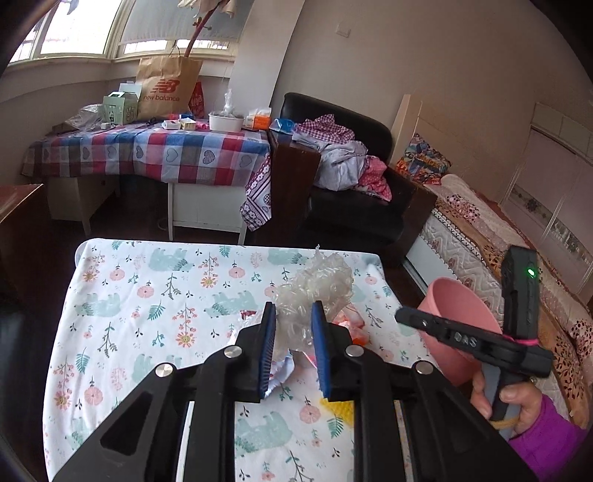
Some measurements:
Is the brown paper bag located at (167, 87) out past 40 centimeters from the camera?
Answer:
yes
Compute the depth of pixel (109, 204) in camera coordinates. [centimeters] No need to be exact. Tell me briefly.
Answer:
Looking through the camera, pixel (109, 204) is about 103 centimeters away.
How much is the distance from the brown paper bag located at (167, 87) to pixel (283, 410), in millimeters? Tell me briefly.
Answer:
The straight-line distance between the brown paper bag located at (167, 87) and pixel (283, 410) is 1281 millimeters.
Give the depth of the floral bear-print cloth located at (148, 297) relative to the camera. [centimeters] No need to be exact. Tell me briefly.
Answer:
The floral bear-print cloth located at (148, 297) has a depth from the camera of 24 centimeters.
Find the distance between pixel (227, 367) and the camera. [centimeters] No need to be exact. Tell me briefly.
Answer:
Looking through the camera, pixel (227, 367) is about 7 centimeters away.
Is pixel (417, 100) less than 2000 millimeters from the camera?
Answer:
yes
